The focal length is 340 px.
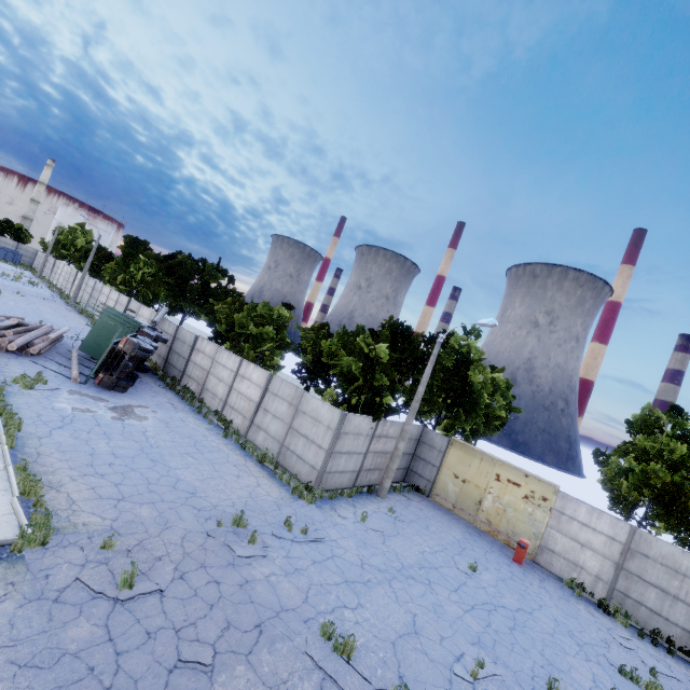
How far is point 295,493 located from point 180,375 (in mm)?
14295

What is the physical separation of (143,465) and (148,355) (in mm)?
8122

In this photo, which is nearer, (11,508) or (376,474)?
(11,508)

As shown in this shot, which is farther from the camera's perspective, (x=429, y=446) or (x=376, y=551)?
(x=429, y=446)

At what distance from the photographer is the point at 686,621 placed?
13.6 metres

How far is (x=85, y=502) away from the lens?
359 inches

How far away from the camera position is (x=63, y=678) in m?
5.22

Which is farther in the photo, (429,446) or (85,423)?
(429,446)

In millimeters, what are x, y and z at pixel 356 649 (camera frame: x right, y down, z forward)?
(255, 6849, 7758)

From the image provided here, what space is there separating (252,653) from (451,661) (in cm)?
510

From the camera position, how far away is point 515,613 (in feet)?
38.7

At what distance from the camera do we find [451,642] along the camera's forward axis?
922 cm

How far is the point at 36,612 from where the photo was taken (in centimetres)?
598

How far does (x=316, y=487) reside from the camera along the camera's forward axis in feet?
49.8

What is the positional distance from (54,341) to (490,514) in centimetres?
2715

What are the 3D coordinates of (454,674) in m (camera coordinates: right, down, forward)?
(2.56, 7.70, 8.07)

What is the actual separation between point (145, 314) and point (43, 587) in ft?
91.3

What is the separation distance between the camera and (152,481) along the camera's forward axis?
11266mm

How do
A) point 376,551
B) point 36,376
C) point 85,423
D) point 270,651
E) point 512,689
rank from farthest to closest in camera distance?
1. point 36,376
2. point 85,423
3. point 376,551
4. point 512,689
5. point 270,651

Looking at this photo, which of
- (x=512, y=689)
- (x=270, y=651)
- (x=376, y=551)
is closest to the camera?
(x=270, y=651)

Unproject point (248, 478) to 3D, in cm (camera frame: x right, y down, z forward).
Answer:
(-395, 545, 1412)

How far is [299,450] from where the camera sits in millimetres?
16234

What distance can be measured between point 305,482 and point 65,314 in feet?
107
